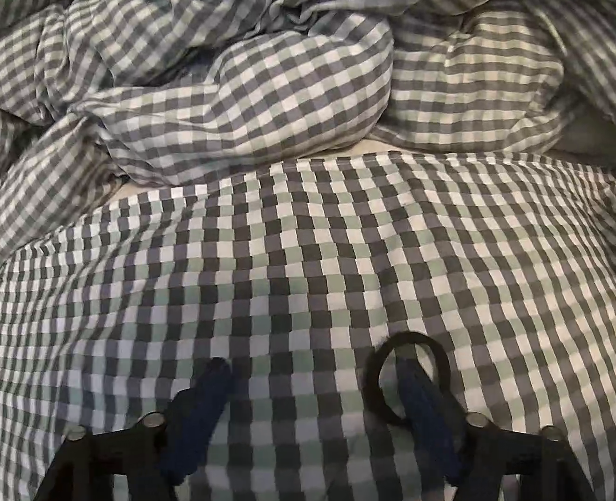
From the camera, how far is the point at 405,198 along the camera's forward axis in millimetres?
173

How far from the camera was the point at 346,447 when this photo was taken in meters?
0.092

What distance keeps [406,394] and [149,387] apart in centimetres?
11.6

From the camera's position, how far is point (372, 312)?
0.131 m

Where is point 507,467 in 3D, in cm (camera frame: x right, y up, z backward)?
(5.5, -5.6, -4.7)

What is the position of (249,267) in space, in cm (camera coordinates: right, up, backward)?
(-3.2, -0.9, -15.3)

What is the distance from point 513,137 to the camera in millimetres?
189

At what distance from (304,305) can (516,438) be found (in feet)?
0.350

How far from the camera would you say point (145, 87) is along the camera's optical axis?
0.178 meters

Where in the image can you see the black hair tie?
[383, 379]

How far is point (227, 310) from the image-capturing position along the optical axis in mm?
137

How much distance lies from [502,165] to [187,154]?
9.45 inches

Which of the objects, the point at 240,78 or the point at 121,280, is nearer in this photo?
the point at 121,280

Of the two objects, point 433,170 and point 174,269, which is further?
point 433,170

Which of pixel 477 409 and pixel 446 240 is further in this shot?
pixel 446 240

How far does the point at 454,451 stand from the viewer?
5.6 centimetres

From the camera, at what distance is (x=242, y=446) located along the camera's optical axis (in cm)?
9.3

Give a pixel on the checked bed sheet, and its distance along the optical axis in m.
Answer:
[325,258], 0.152 m

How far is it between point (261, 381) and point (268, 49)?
212mm
